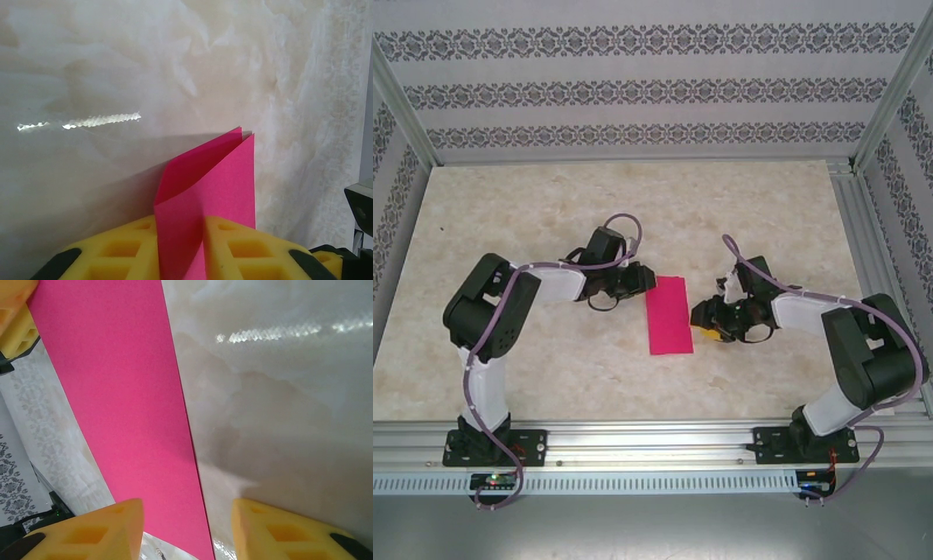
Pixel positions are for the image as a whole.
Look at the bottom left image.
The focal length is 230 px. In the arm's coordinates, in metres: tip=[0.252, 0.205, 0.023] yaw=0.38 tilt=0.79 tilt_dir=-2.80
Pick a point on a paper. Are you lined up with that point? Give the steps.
Paper: at (128, 408)
Where the gripper would land if lowered straight down: (211, 491)
Offset right in the image ≈ -0.059 m
Offset up in the image ≈ 0.026 m
Image right, in the arm's axes = (cos(yaw), sin(yaw)) = (cos(0.38), sin(0.38)) = (0.929, 0.371)
Image up, in the arm's axes = (-sin(yaw), cos(yaw)) = (-0.371, 0.929)
Move = offset right · image right + offset up · image up = -0.059 · (0.929, 0.371) + 0.026 · (-0.371, 0.929) = (-0.064, 0.002) m
Target = tip + move = (0.252, 0.205) + (-0.064, 0.002) = (0.188, 0.207) m
Distance to move = √((-0.064)² + 0.002²) = 0.064 m
Lined up (within 0.02 m)? 0.064 ≥ 0.02, so no
